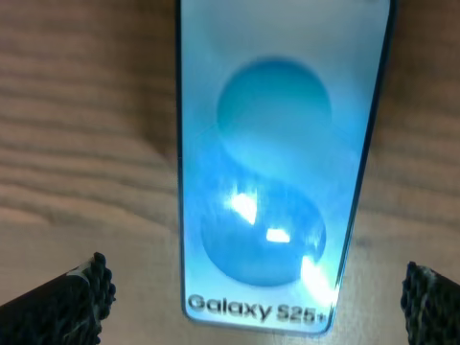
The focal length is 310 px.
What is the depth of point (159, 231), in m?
0.149
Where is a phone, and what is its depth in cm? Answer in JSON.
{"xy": [281, 66], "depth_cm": 11.0}
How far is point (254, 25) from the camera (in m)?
0.106
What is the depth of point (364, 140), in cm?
11.9
